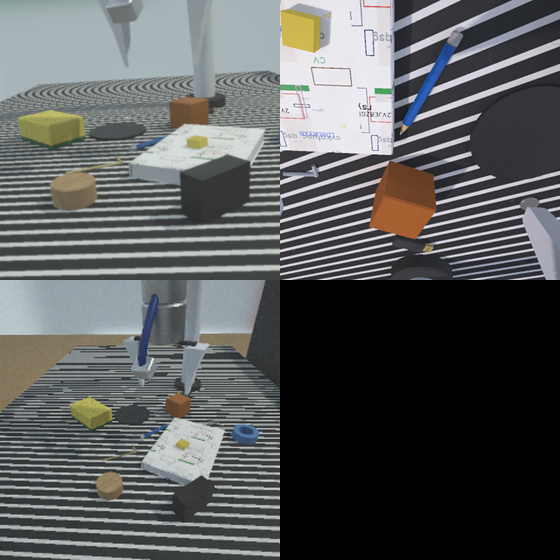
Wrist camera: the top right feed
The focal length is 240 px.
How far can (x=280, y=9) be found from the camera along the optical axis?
137 millimetres

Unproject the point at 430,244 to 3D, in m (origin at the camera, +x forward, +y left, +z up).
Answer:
(0.312, -0.013, -0.136)

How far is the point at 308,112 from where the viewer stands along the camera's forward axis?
0.583 feet

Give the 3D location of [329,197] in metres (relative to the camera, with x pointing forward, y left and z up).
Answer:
(0.261, 0.102, -0.065)

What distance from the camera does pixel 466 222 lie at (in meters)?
0.287

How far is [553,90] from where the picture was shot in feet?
0.616

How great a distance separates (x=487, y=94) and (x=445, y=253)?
0.766ft

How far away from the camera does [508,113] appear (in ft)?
0.651

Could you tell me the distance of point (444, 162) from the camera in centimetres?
23.3

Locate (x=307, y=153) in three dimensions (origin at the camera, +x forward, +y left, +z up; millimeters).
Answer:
(224, 111, -14)

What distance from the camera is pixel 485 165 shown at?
231mm

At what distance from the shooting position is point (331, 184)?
0.249 meters

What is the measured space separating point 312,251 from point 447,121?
0.901ft

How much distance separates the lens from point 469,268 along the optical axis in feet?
1.139
